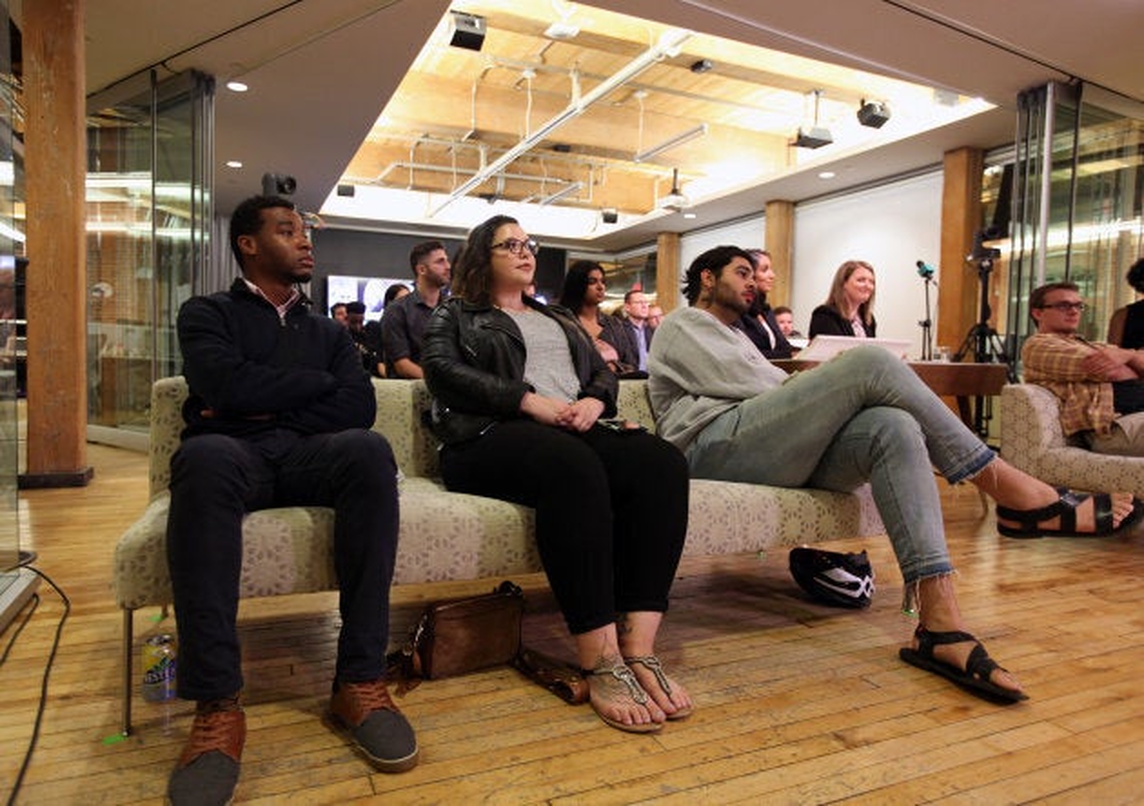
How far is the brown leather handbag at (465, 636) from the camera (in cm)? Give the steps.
Edges: (390, 656), (522, 619)
True size ≈ 30.3 cm
Size in pixels = sqrt((522 - 390)^2 + (656 - 619)^2) = 137 px
Focal length ≈ 810 px
Depth = focal length * true size / size in pixels = 810 * 30.3 / 137 = 179.1 cm
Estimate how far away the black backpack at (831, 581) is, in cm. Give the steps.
Edges: (791, 576), (874, 576)
True size ≈ 24.2 cm
Size in pixels = 874 - 791 = 83 px
Depth = focal length * true size / size in pixels = 810 * 24.2 / 83 = 236.2 cm
